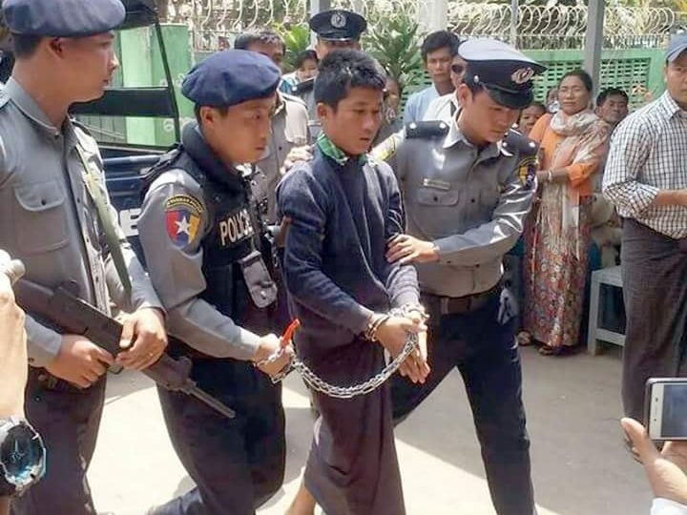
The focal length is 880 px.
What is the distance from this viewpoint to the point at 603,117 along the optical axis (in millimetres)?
5371

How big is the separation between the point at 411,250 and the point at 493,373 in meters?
0.55

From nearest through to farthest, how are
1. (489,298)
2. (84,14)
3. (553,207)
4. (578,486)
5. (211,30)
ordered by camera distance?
(84,14), (489,298), (578,486), (553,207), (211,30)

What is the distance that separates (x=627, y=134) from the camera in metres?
3.51

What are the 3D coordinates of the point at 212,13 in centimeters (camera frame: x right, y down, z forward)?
(-124, -230, 827)

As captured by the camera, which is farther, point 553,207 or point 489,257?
point 553,207

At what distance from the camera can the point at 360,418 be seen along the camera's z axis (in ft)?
8.41

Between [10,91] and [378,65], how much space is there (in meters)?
1.02

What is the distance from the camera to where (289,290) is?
8.14ft

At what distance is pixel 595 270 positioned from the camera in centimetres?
526

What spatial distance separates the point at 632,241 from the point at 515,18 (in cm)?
560

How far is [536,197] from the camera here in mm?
5164

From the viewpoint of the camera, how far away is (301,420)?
415 cm

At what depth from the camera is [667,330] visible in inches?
145

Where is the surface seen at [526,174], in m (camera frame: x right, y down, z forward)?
(0.62, -0.28, 2.96)

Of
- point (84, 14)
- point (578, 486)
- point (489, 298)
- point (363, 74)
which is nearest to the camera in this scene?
point (84, 14)

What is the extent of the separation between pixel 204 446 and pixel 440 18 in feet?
21.1

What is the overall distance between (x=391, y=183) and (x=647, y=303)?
1.59 metres

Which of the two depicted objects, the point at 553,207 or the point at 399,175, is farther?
the point at 553,207

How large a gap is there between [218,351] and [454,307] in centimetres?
95

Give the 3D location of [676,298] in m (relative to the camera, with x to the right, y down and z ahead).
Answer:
(1.38, 0.17, 3.63)

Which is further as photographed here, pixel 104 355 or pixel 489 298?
pixel 489 298

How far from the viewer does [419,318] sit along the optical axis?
8.10 feet
